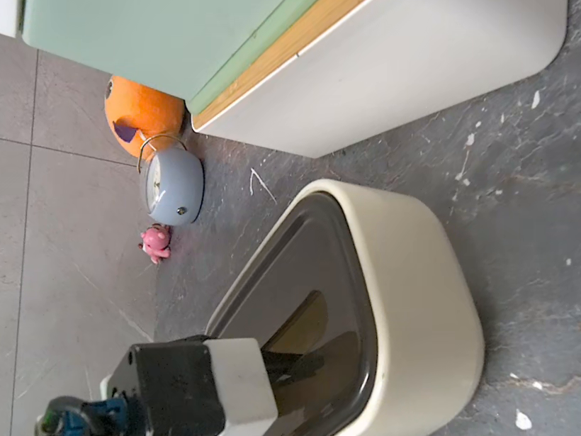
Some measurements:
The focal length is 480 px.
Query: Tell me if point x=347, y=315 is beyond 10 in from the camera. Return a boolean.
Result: false
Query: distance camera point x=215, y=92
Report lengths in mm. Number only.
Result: 289
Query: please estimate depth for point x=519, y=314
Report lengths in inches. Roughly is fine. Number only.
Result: 8
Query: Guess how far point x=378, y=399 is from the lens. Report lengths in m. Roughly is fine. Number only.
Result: 0.17
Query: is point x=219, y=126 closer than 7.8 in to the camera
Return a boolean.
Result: false
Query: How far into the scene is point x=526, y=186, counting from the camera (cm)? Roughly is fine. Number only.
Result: 21
